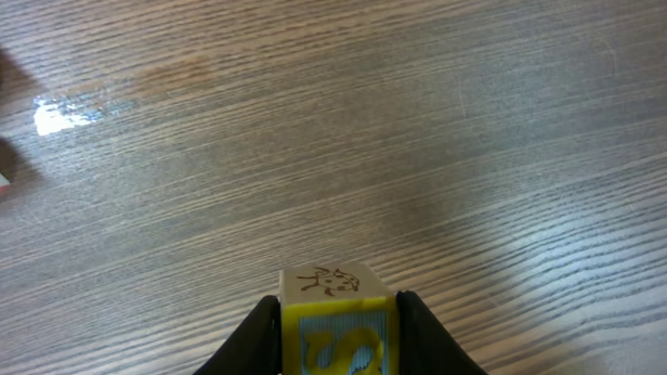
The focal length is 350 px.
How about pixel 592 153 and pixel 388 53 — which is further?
pixel 592 153

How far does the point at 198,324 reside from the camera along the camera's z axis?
216mm

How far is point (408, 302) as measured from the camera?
0.084m

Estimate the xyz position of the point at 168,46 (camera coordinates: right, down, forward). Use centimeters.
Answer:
(-8.4, -7.2, 17.9)

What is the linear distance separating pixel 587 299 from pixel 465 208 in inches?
5.06

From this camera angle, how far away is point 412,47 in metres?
0.196

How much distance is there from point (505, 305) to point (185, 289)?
213mm

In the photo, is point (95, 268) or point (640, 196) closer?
point (95, 268)

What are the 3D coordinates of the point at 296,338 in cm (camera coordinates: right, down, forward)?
(-0.9, 3.5, 8.1)

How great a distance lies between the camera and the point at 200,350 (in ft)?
0.721

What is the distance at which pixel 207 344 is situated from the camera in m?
0.219

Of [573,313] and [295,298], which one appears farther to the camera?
[573,313]

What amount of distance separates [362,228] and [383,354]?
133 mm

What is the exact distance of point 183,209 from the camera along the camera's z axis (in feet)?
0.653

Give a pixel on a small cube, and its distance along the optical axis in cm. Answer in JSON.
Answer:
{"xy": [336, 345], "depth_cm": 8.2}

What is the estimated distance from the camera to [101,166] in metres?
0.188

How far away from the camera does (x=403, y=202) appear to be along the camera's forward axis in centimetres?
21.6

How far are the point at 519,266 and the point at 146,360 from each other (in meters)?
0.249
